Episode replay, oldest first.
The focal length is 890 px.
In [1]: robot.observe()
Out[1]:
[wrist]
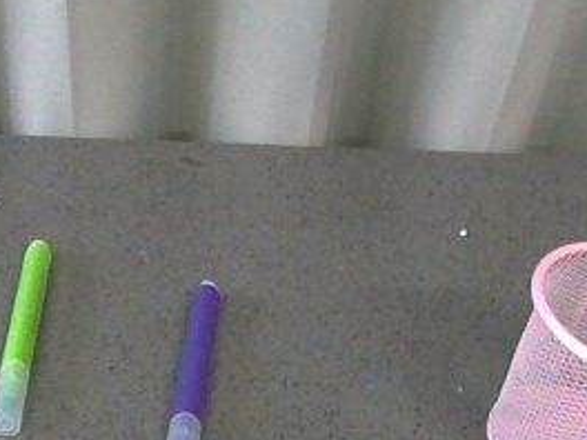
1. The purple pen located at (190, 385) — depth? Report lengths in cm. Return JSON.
{"answer_cm": 45.7}
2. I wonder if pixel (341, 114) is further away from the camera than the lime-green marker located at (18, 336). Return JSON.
{"answer": true}
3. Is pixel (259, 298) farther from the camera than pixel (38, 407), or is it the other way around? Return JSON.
{"answer": "pixel (259, 298)"}
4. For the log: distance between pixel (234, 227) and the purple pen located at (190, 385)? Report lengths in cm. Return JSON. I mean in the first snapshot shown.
{"answer_cm": 14.4}
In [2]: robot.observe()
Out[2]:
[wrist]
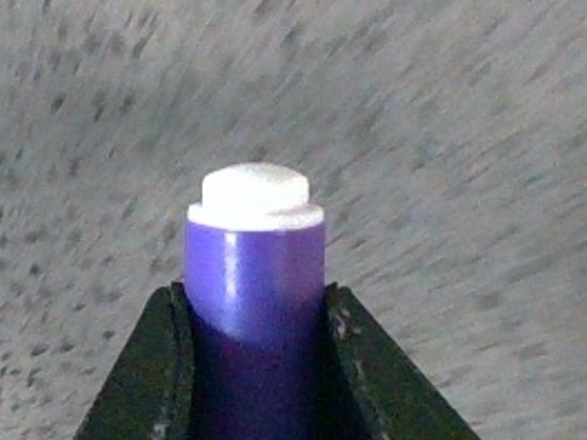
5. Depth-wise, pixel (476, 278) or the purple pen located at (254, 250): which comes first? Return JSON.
{"answer": "purple pen located at (254, 250)"}
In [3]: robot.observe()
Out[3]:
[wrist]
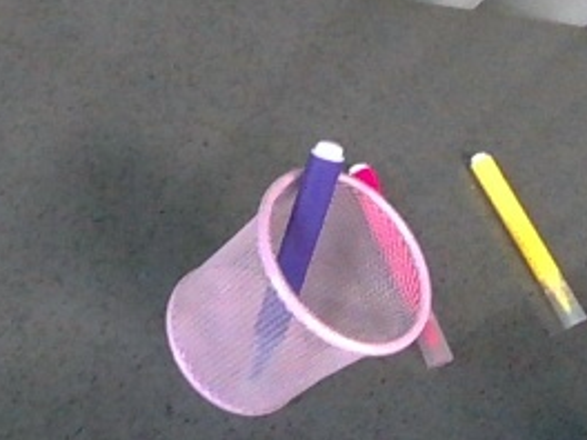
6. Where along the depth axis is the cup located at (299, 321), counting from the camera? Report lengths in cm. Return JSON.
{"answer_cm": 36.0}
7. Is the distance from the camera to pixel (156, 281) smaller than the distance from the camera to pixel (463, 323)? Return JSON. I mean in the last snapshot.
{"answer": true}
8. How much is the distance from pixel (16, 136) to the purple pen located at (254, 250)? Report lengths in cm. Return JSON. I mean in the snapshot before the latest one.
{"answer_cm": 6.2}
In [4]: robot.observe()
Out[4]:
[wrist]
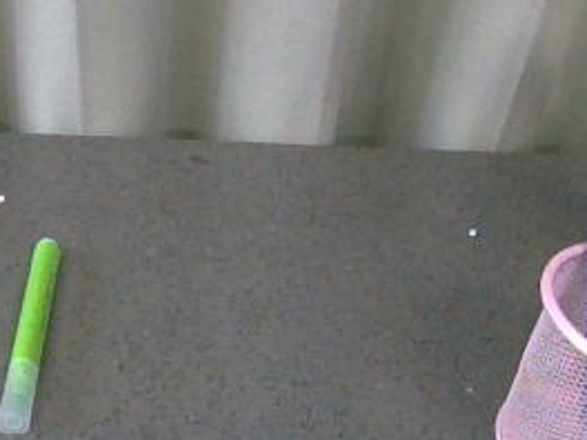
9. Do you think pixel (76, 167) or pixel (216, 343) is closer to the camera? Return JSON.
{"answer": "pixel (216, 343)"}
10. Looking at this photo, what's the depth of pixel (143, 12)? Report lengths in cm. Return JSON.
{"answer_cm": 59.4}
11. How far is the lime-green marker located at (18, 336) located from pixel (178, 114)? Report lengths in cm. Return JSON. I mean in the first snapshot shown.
{"answer_cm": 25.8}
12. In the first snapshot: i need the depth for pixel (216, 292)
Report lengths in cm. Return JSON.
{"answer_cm": 51.6}
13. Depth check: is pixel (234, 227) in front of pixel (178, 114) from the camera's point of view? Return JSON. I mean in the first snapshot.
{"answer": true}
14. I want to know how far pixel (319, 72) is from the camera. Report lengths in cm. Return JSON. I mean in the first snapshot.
{"answer_cm": 63.0}
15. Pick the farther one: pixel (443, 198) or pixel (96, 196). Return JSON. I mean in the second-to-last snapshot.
{"answer": "pixel (443, 198)"}
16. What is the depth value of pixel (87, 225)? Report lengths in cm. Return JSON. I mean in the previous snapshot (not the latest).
{"answer_cm": 44.5}
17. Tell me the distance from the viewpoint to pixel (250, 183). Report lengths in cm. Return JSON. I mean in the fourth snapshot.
{"answer_cm": 61.7}
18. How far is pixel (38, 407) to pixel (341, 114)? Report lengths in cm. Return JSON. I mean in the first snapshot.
{"answer_cm": 34.2}
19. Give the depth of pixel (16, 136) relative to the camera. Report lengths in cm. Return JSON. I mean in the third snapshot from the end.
{"answer_cm": 13.3}
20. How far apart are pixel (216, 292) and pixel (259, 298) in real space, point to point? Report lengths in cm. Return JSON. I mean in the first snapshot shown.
{"answer_cm": 2.6}
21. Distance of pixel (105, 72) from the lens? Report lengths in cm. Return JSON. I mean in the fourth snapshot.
{"answer_cm": 61.0}
